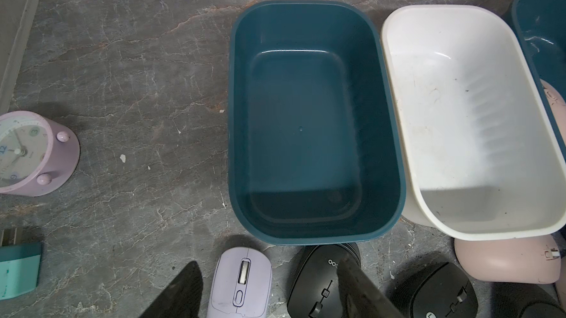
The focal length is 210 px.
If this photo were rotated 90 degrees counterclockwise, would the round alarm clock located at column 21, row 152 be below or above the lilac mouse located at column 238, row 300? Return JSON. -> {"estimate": "below"}
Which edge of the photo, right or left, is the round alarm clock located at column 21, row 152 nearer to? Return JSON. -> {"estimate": "left"}
